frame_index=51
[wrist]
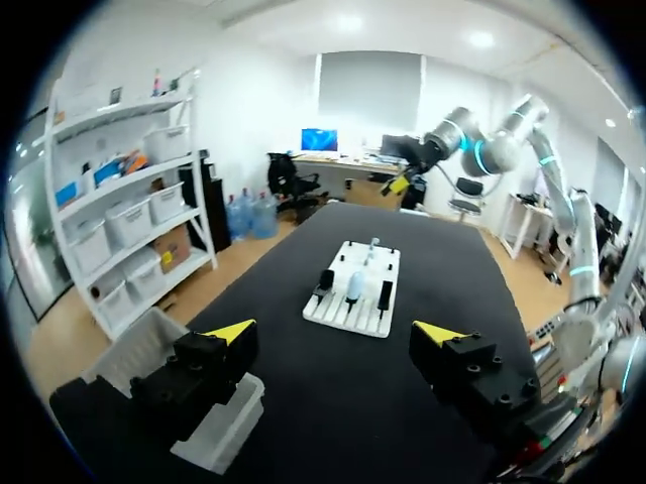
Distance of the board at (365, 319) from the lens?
The camera is 0.363 meters from the board at (365, 319).
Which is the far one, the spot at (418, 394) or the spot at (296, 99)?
The spot at (296, 99) is the farther one.
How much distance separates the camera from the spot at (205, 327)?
0.326 meters from the camera.
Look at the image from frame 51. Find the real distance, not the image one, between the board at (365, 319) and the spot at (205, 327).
0.301 meters
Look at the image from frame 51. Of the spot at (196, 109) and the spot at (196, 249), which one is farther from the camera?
The spot at (196, 249) is further away.
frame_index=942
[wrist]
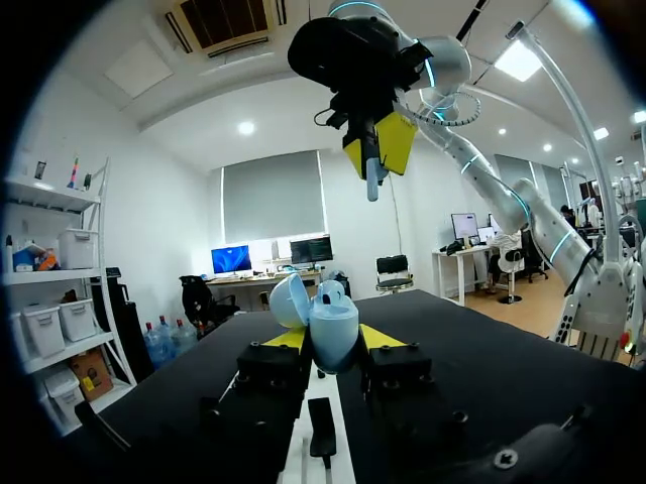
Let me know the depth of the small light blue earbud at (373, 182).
The depth is 0.131 meters.
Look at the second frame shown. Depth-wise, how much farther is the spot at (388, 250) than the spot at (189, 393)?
It's 2.486 meters deeper.
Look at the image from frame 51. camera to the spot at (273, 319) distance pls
Approximately 0.365 meters.
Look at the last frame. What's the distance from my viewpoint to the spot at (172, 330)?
About 1.400 meters from the camera.
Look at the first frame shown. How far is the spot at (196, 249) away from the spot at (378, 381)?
About 1.934 meters apart.
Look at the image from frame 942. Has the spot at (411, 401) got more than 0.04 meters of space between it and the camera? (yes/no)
Yes
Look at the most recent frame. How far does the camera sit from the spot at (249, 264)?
It's about 2.560 meters away.
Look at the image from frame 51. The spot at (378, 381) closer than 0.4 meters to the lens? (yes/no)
Yes
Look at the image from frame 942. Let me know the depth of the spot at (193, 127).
It's 1.677 meters away.
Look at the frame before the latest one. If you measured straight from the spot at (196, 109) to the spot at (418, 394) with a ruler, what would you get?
roughly 1.817 meters
